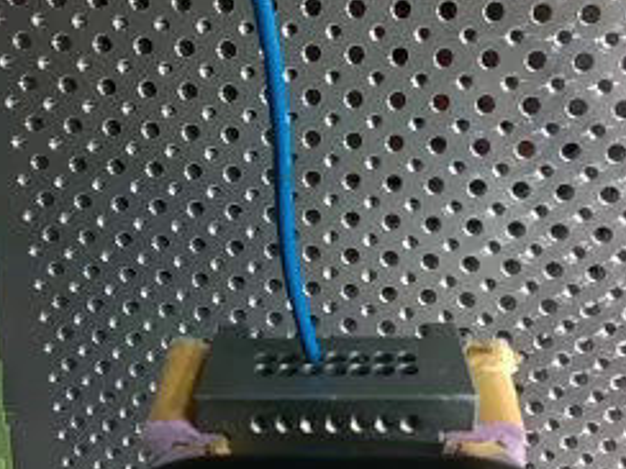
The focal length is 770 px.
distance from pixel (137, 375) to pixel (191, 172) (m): 0.129
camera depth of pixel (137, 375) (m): 0.442
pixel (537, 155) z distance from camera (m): 0.358
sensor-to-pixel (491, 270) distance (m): 0.382
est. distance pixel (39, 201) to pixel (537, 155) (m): 0.253
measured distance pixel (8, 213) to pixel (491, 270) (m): 0.253
